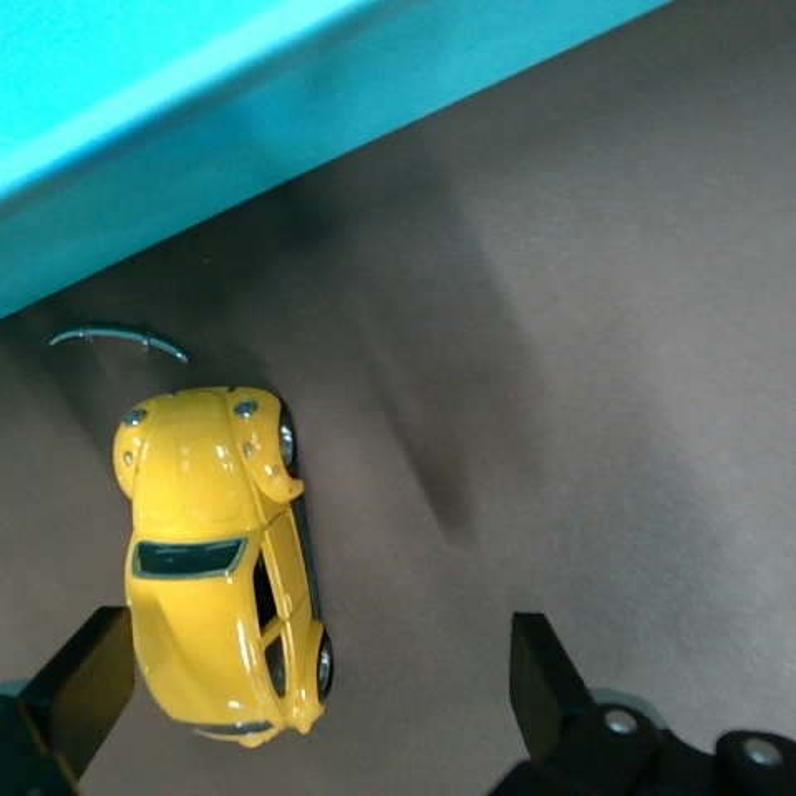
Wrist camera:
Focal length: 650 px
[request] If I wanted my jaws lined up with the yellow beetle car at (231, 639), how far would I slide sideways?
[A] 2 cm to the left [B] 2 cm to the right
[reply] [A]
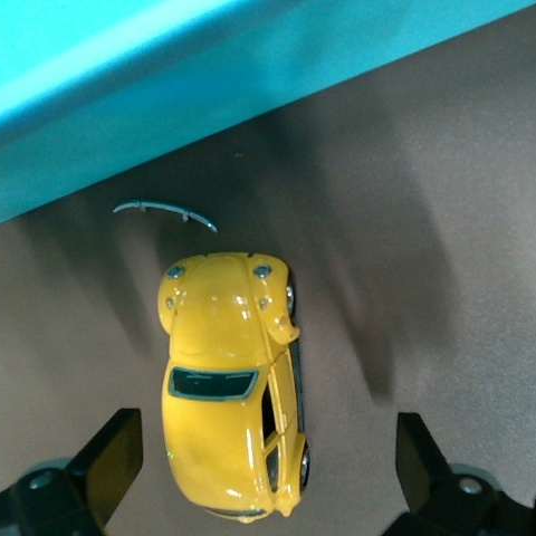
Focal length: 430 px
[request] If I wanted my jaws lined up with the yellow beetle car, how far would I slide sideways? A rough figure will do.
[reply] 1 cm to the left
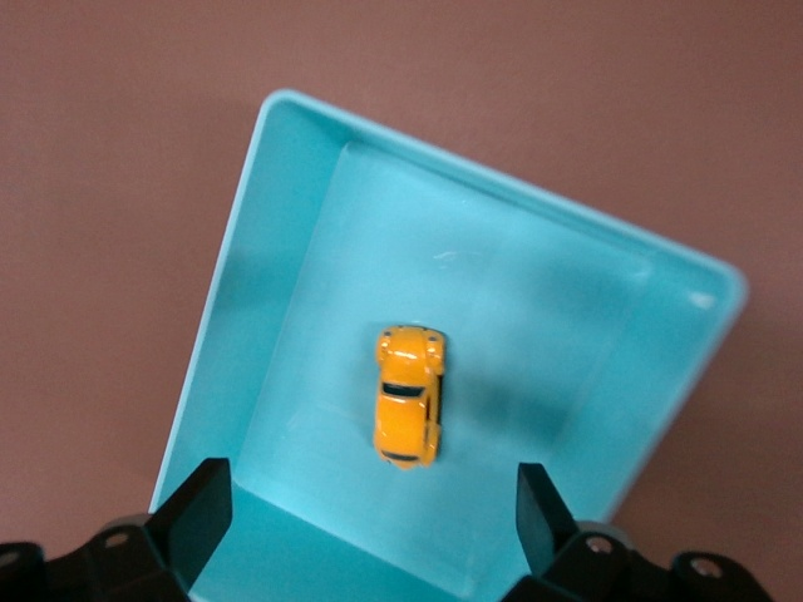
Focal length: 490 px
[request] If I wanted my jaws lined up with the turquoise bin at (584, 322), how far would I slide sideways?
[A] 13 cm to the right [B] 13 cm to the left
[reply] [A]
